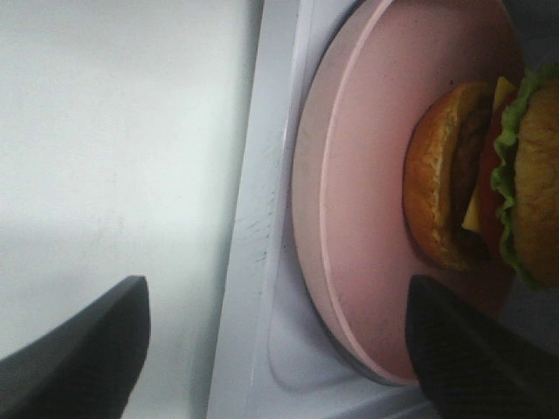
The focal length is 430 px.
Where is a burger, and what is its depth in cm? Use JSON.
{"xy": [482, 165], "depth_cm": 21.9}
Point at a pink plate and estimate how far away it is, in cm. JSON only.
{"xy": [400, 51], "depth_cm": 24.1}
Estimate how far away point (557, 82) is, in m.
0.22
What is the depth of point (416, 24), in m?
0.24
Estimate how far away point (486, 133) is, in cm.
23.4
